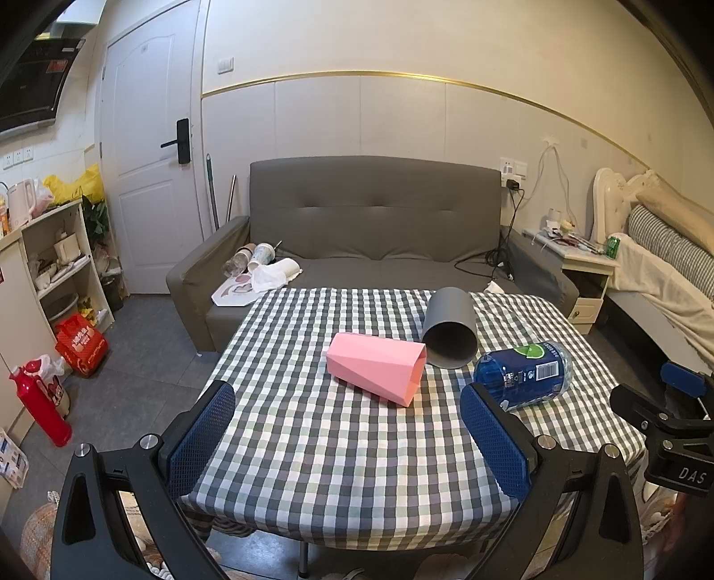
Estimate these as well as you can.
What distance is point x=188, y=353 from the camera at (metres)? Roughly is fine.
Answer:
approx. 1.08m
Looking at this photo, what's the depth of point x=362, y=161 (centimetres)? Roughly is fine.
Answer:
approx. 104cm
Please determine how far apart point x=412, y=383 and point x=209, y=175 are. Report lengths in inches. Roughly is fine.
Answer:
approx. 48in
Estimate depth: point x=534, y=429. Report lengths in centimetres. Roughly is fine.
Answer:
approx. 22cm
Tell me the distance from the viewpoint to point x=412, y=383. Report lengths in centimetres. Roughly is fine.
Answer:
approx. 26cm
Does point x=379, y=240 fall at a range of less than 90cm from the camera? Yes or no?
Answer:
no
